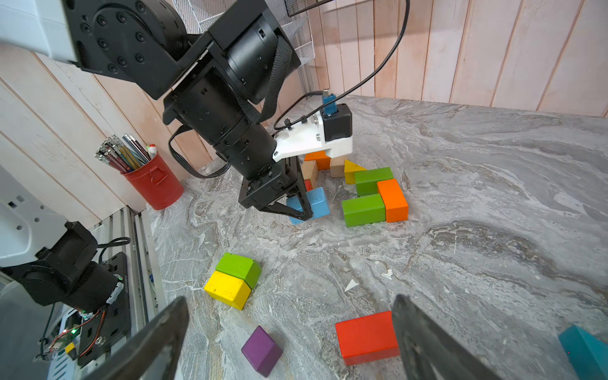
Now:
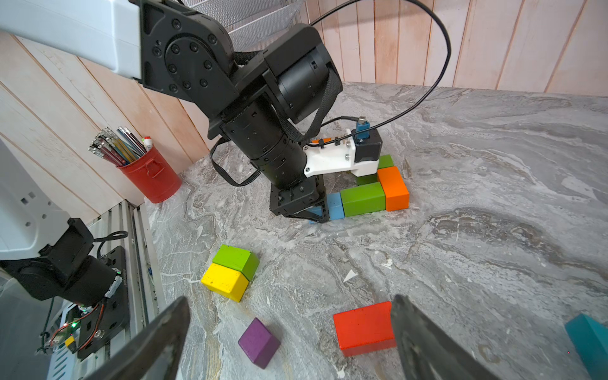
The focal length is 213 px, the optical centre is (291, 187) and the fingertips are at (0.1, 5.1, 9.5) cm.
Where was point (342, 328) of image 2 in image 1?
[343, 337]
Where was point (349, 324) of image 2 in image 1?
[351, 333]
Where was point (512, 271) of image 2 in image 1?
[508, 283]
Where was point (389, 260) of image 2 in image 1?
[389, 270]
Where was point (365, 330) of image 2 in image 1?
[366, 338]
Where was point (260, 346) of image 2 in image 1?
[263, 354]
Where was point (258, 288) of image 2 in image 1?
[260, 296]
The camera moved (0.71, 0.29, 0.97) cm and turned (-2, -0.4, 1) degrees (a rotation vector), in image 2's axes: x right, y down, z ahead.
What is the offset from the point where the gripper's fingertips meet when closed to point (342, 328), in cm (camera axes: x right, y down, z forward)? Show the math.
Same point in image 1: (343, 337)
Lens distortion: small
Without the rotation = (343, 337) rotated by (2, 0.4, -1) degrees = (346, 325)
Parallax in x = 346 − 342 = 4 px, too small to triangulate
Estimated depth ≈ 20.7 cm
Right of the camera ≈ 4.9 cm
Down from the camera ≈ 12.9 cm
Offset = (right, down, depth) − fingertips = (4.9, 12.9, 20.7) − (0.1, 5.1, 9.5) = (4.8, 7.8, 11.2) cm
Between the fingers? no
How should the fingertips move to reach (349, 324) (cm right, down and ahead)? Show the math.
Same point in image 1: (351, 333)
Lens distortion: small
Without the rotation = (351, 333) rotated by (2, 0.4, -1) degrees = (354, 322)
Parallax in x = 354 − 349 = 5 px, too small to triangulate
Estimated depth ≈ 20.8 cm
Right of the camera ≈ 5.7 cm
Down from the camera ≈ 12.5 cm
Offset = (right, down, depth) − fingertips = (5.7, 12.5, 20.8) − (0.1, 5.1, 9.5) = (5.6, 7.4, 11.3) cm
Between the fingers? no
